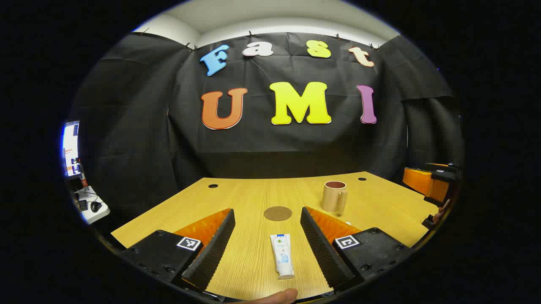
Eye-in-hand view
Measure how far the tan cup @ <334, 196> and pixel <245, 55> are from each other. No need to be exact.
41 inches.
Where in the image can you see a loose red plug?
Can't see any loose red plug.
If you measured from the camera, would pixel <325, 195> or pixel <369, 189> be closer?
Pixel <325, 195>.
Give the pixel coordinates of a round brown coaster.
<277, 213>
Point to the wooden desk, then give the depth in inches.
<253, 198>, 19 inches
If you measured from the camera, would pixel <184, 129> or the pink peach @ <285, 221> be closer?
Not visible.
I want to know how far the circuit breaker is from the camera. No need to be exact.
No circuit breaker visible.
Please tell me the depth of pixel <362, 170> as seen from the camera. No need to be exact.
28 inches.
